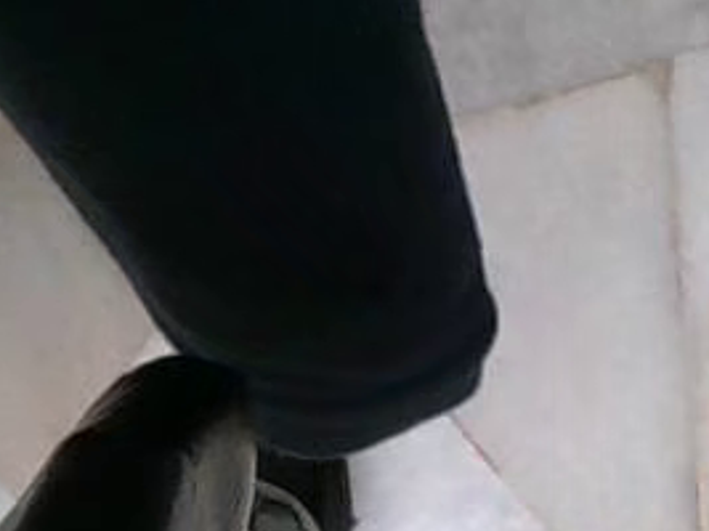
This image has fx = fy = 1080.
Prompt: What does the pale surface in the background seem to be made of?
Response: It seems to be made of stone or tile slabs with thin joints between them.

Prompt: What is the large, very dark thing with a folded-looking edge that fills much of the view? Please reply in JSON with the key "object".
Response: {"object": "dark fabric, possibly a sleeve or trouser leg"}

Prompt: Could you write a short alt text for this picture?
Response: A dark, blurry shape hangs over pale floor slabs, with a black and grey object at the lower left.

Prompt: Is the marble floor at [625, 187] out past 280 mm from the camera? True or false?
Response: True

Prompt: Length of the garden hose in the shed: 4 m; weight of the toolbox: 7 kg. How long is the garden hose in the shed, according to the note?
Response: 4 m

